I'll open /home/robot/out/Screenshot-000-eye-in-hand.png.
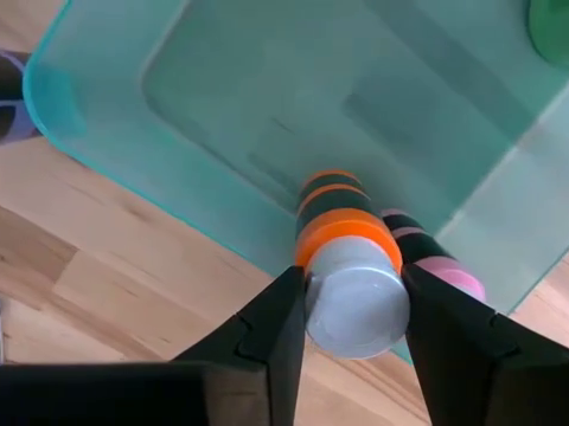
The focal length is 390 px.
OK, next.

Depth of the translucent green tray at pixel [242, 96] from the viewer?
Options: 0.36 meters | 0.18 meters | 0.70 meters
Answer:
0.18 meters
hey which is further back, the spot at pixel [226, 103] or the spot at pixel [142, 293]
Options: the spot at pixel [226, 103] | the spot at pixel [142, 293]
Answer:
the spot at pixel [142, 293]
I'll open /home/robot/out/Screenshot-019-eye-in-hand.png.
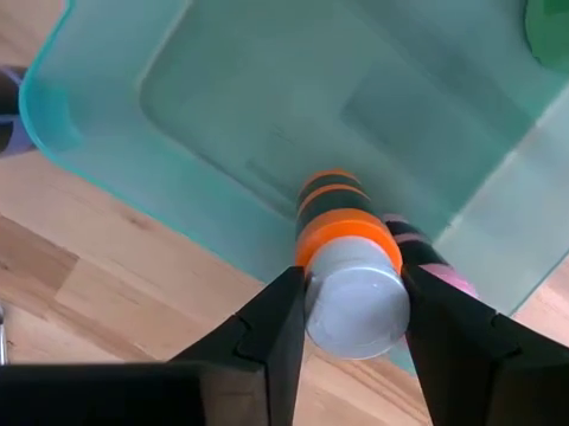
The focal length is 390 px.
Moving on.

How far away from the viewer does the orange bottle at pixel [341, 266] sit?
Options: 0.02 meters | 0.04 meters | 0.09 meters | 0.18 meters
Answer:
0.09 meters
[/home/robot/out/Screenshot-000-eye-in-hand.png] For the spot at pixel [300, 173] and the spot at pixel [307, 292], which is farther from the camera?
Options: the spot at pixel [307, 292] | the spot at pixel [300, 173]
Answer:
the spot at pixel [300, 173]
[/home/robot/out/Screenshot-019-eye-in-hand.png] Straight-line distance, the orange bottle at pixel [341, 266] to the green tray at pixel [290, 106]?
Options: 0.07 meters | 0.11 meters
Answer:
0.11 meters
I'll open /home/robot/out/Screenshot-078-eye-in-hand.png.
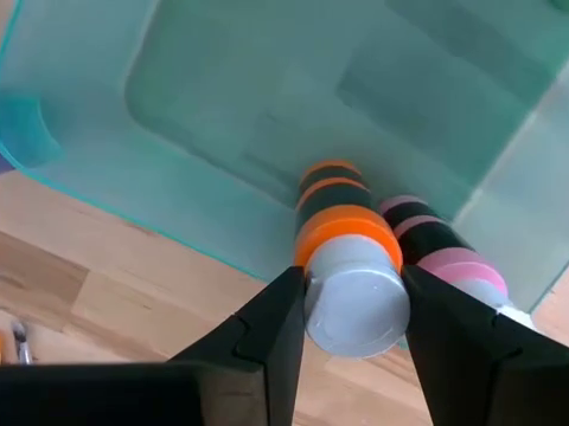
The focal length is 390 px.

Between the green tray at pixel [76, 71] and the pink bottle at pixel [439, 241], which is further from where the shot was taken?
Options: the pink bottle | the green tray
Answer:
the green tray
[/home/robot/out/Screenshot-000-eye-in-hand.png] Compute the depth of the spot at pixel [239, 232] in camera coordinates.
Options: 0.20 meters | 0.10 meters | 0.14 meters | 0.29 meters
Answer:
0.20 meters
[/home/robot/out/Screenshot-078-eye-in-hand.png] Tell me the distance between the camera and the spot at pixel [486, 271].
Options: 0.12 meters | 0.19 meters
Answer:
0.12 meters
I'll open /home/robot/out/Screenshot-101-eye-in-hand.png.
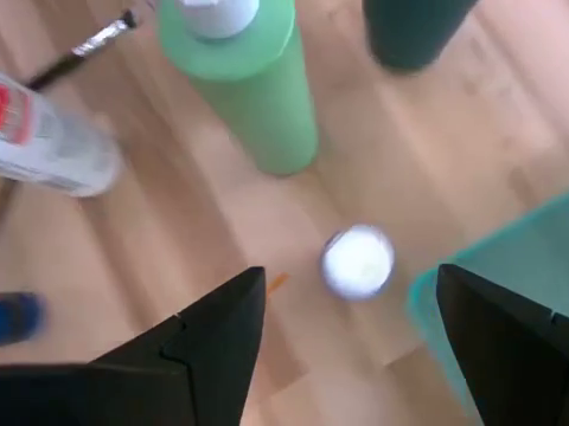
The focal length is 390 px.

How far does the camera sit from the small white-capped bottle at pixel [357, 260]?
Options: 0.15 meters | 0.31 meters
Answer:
0.15 meters
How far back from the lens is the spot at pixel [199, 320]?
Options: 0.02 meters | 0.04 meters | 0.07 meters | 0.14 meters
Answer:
0.07 meters
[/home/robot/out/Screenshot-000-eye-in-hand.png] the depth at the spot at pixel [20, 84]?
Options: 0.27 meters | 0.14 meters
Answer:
0.14 meters
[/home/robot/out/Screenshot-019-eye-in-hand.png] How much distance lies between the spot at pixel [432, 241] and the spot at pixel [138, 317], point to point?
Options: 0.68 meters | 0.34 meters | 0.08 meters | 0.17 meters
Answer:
0.17 meters
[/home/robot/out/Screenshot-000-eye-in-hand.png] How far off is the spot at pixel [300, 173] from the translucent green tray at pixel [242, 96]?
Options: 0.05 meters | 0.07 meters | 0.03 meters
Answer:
0.05 meters
